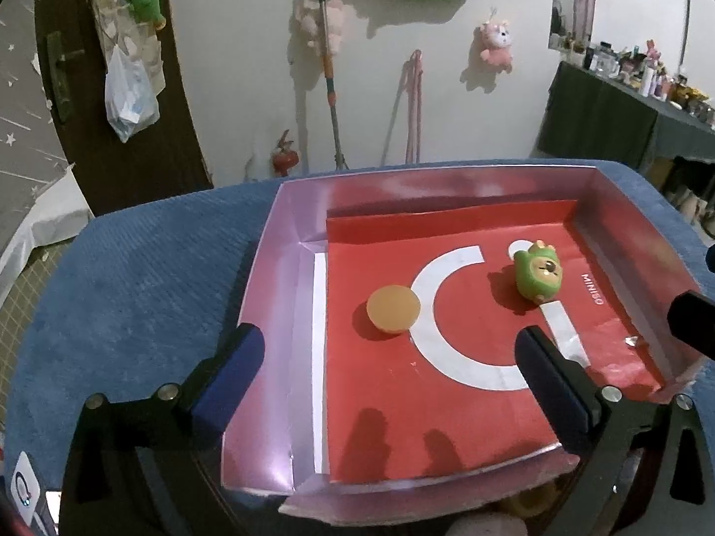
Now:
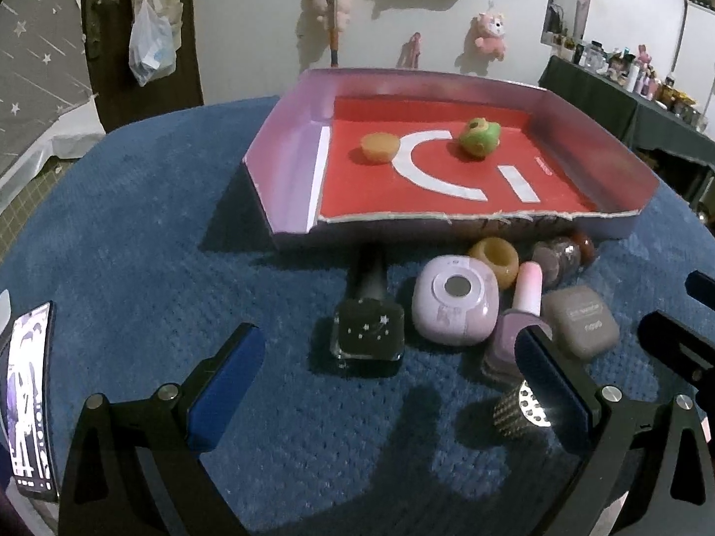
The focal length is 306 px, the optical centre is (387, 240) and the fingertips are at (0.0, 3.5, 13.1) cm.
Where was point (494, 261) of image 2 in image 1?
[528, 504]
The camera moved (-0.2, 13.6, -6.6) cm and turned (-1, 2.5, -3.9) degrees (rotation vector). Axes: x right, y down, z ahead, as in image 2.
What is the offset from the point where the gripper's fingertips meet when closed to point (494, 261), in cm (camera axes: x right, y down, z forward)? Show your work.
Same point in image 1: (528, 504)
Lens distortion: too large to triangulate
Estimated depth: about 18.5 cm
Right of the camera: about 6.8 cm
Down from the camera: about 1.3 cm
From the fingertips = (right, down, depth) - fingertips = (6.8, 1.3, 18.5) - (0.0, 3.5, 13.1) = (6.8, -2.2, 5.4) cm
Between the fingers? no
